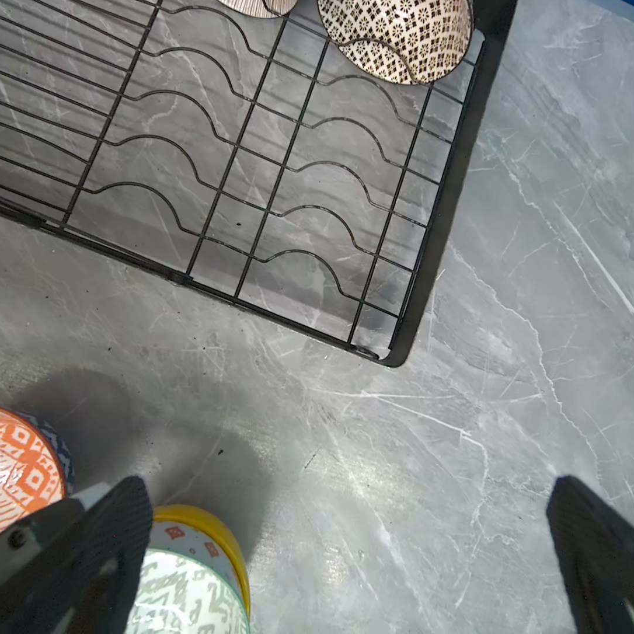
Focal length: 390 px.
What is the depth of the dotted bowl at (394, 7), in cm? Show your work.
Physical span ≈ 11.2 cm
Edge pixels: (318, 9), (472, 9)
Apparent span = 472 - 318 = 154 px
Depth = focal length · physical span / apparent span = 390 · 11.2 / 154 = 28.4 cm
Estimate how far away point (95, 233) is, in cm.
29.7
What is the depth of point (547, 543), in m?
0.333
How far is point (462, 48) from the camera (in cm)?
28.5
